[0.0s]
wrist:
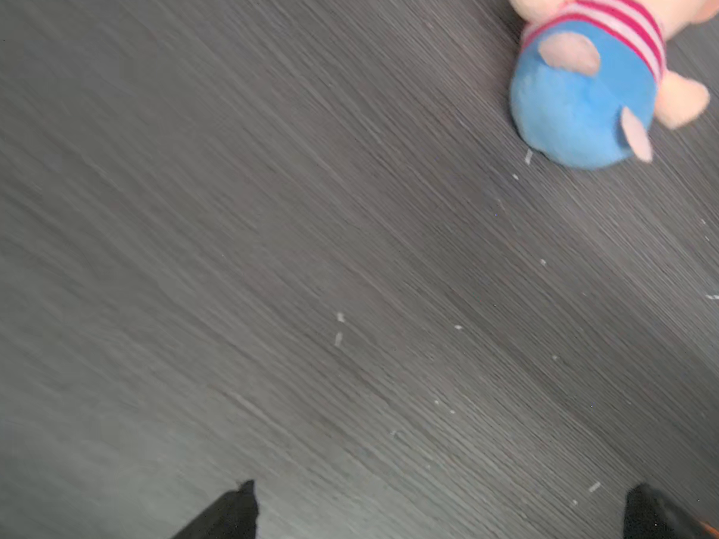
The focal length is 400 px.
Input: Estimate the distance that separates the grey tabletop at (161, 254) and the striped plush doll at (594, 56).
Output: approximately 227 mm
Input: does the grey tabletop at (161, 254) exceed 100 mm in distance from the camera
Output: yes
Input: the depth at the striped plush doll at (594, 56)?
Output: approximately 181 mm
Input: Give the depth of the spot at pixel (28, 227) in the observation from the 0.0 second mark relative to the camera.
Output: approximately 209 mm
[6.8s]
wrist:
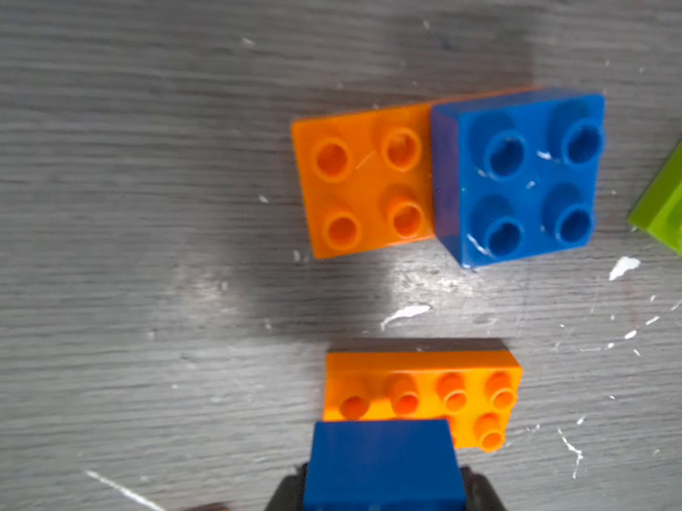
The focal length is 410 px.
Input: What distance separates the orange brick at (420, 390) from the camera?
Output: approximately 122 mm
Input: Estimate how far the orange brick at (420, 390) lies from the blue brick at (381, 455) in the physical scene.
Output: approximately 47 mm
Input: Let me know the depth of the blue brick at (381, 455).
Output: approximately 77 mm
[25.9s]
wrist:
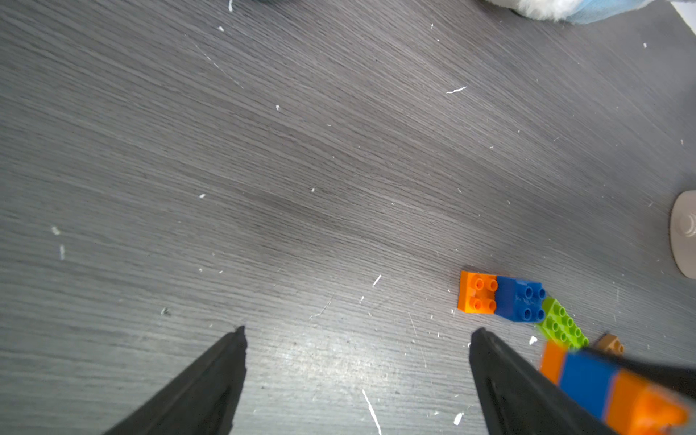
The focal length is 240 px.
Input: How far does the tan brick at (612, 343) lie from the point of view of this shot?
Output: approximately 275 mm
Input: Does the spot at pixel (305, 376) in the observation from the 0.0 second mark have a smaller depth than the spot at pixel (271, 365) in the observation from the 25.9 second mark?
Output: no
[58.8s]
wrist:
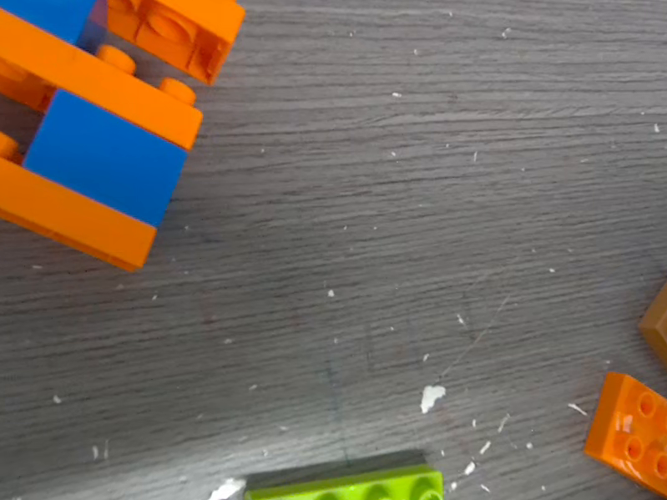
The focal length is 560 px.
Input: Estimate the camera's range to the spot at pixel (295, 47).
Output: approximately 183 mm
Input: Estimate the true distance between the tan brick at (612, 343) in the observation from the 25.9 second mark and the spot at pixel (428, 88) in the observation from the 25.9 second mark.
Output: approximately 339 mm
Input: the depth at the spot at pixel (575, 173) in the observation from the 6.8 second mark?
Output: approximately 83 mm
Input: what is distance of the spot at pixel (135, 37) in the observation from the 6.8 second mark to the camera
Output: approximately 91 mm
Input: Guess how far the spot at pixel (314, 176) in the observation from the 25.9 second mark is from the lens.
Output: approximately 173 mm
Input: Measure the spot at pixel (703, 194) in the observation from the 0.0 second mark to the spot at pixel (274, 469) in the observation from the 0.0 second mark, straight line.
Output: approximately 359 mm
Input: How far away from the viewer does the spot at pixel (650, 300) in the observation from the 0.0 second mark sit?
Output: approximately 253 mm
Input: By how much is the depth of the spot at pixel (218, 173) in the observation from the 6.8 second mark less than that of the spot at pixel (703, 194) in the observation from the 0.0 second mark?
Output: 178 mm
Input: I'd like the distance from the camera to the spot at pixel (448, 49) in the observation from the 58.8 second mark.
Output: approximately 207 mm
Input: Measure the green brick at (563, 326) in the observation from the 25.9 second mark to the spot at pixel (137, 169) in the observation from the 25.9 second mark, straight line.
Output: approximately 375 mm
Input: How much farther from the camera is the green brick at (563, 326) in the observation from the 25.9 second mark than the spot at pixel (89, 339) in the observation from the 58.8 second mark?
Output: 94 mm
